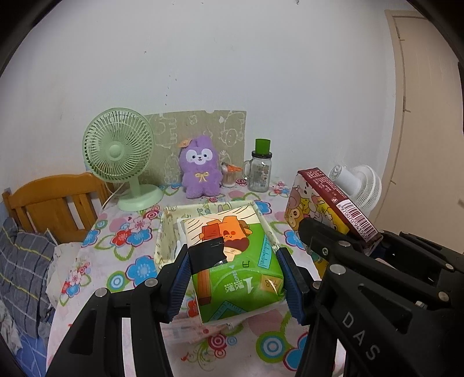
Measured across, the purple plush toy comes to 0.13 m.
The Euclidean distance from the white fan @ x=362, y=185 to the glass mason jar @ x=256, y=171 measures 0.54 m.
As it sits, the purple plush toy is 0.17 m tall.
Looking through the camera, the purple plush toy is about 0.58 m away.
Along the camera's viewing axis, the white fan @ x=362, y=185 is 0.68 m out.
